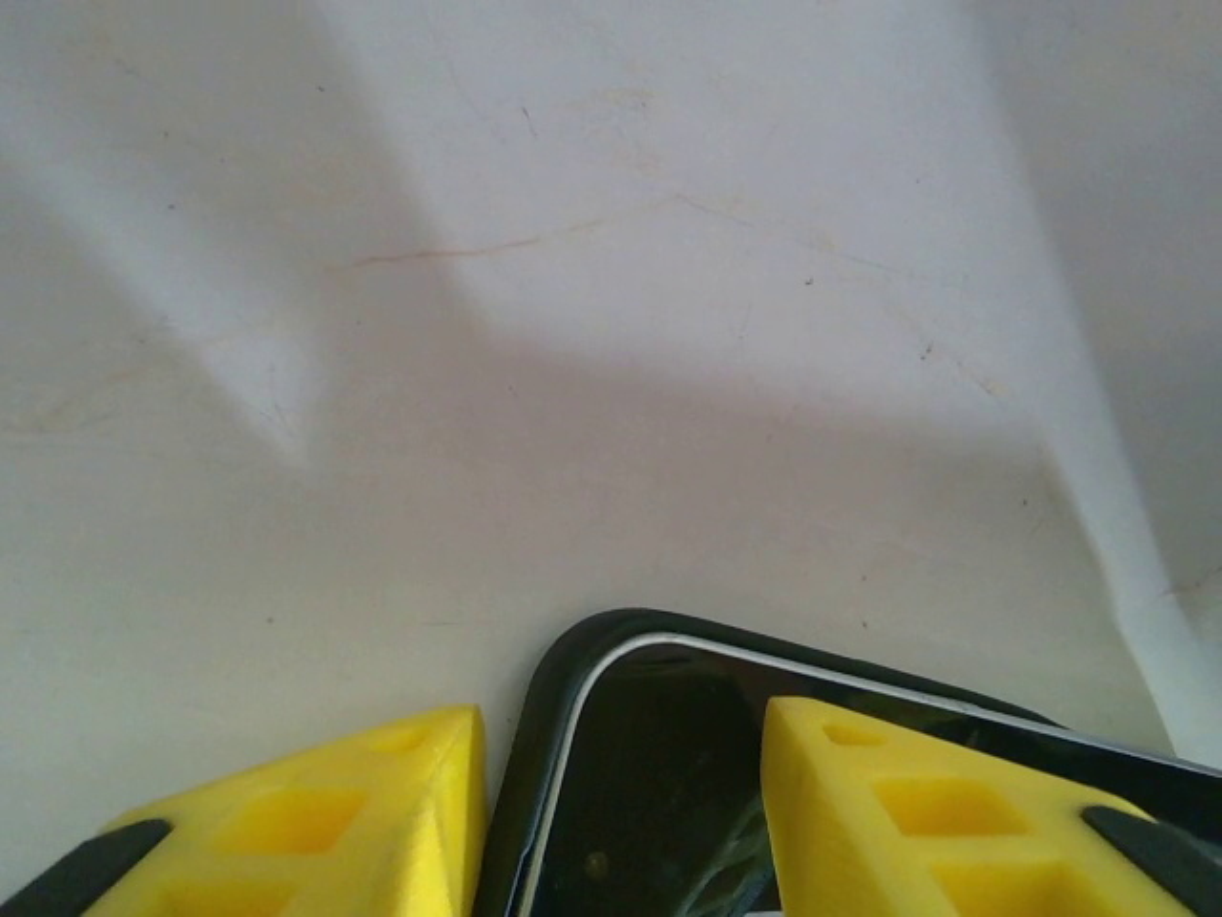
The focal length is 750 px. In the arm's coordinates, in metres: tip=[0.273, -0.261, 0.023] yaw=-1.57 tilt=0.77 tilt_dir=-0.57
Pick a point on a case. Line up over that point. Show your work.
Case: pixel (545, 707)
Going straight down, the gripper lands at: (617, 734)
Gap right in the image ≈ -0.009 m
Gap up in the image ≈ 0.004 m
Image right, in the arm's axes = (cos(yaw), sin(yaw)) = (cos(-1.57), sin(-1.57)) = (0.001, -1.000)
Image up, in the arm's axes = (-sin(yaw), cos(yaw)) = (1.000, 0.001)
Move = gap right × image right + gap up × image up = -0.009 × (0.001, -1.000) + 0.004 × (1.000, 0.001) = (0.004, 0.009) m
New position = tip + move = (0.273, -0.261) + (0.004, 0.009) = (0.277, -0.252) m
Distance to move = √(0.004² + 0.009²) = 0.010 m
Lined up to begin with (within 0.02 m)? 0.010 < 0.02, so yes
